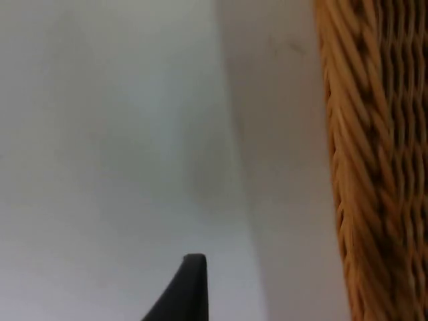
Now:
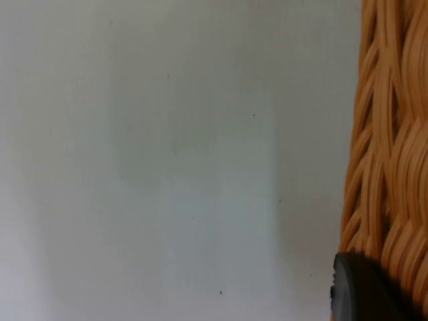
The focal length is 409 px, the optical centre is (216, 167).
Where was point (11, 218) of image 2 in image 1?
out of view
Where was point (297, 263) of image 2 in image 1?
out of view
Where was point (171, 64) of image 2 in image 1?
[85, 182]
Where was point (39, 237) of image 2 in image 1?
out of view
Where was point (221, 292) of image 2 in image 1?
out of view
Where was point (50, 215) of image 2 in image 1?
out of view
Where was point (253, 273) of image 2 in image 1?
out of view
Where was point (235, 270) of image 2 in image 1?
out of view
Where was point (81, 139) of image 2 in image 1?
out of view
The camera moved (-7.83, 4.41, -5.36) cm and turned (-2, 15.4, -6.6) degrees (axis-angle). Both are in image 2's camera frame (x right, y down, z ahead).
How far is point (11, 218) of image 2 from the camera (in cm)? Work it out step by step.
Same point in image 1: out of view, so can't triangulate
Depth ≈ 18.7 cm
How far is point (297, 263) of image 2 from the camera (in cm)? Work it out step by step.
Same point in image 1: out of view, so can't triangulate
Depth ≈ 26.3 cm
